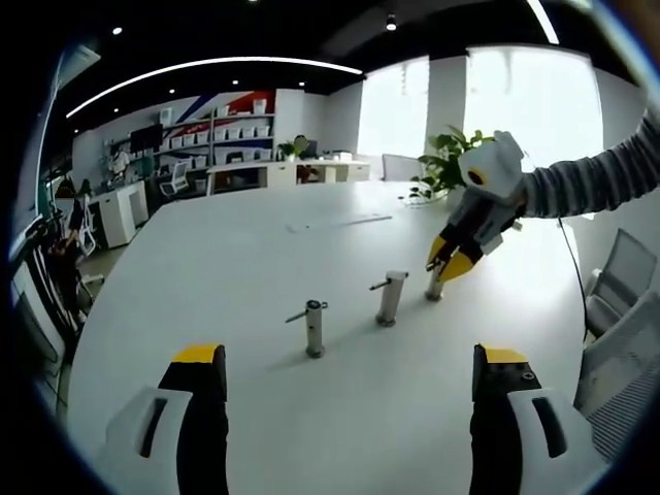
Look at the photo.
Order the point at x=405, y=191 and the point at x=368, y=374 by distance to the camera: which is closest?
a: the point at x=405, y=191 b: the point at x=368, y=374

b

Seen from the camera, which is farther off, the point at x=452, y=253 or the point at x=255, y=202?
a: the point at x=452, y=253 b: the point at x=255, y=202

b

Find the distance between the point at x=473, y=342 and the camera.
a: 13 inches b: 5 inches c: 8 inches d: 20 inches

c

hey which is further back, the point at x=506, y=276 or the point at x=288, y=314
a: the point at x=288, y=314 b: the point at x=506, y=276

b

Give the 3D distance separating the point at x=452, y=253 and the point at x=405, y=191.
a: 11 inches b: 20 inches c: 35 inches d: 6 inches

c

